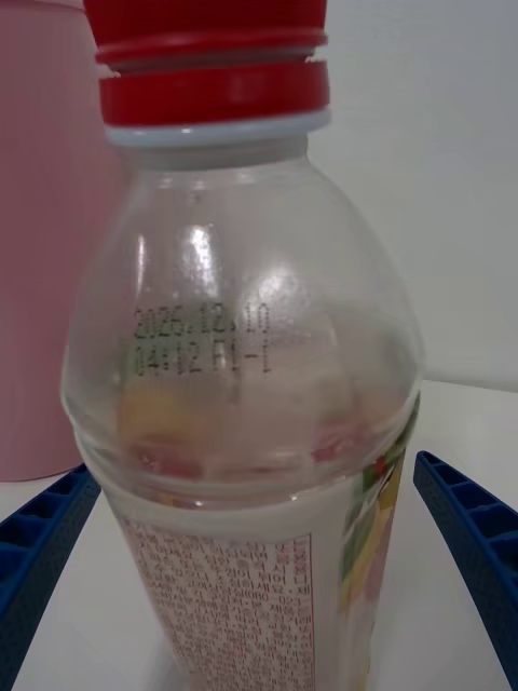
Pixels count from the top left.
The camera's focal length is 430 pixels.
The point at (434, 271) appears at a camera distance of 25.8 centimeters.
Comparing the point at (451, 384) with the point at (78, 23), the object at greater depth is the point at (451, 384).
The estimated distance from the point at (451, 384) to the point at (464, 18) is 20.4 centimeters.
Between the point at (464, 18) and the point at (439, 227), the object deeper in the scene is the point at (439, 227).
